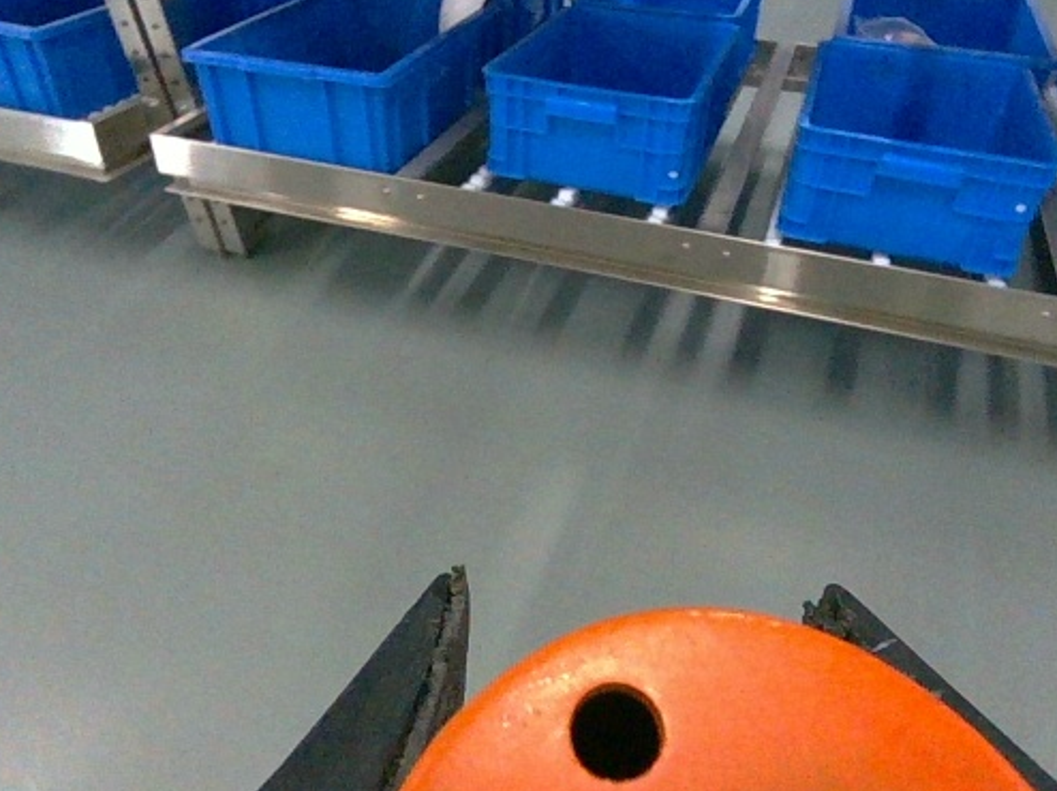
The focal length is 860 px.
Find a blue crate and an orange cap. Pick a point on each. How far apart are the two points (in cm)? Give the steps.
Blue crate: pixel (927, 161), depth ~ 108.2 cm
Orange cap: pixel (670, 749), depth ~ 6.5 cm
Offset in the image plane ~ 58.8 cm
Depth offset = 108.2 - 6.5 = 101.7 cm
Straight-line distance = sqrt(offset in the image plane**2 + depth offset**2) = sqrt(58.8**2 + 101.7**2) = 117.5 cm
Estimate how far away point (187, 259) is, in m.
1.786
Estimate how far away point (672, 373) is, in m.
1.516
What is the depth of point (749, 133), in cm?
145.5
